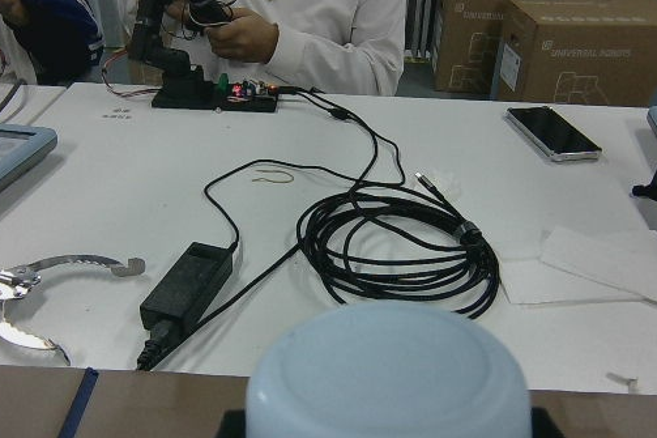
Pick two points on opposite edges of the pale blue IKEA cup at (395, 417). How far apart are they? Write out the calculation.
Actual size ≈ 5.6 cm
Endpoints: (246, 417), (530, 417)
Apparent size = 530 − 246 = 284 px
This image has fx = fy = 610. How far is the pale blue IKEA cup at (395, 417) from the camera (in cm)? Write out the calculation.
Distance = focal length × actual size / apparent size = 610 × 5.6 / 284 = 12.0 cm
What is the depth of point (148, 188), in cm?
77.3
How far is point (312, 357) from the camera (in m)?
0.127
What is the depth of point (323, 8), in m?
1.203
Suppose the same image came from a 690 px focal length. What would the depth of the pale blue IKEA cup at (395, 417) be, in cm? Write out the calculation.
Distance = focal length × actual size / apparent size = 690 × 5.6 / 284 = 13.6 cm
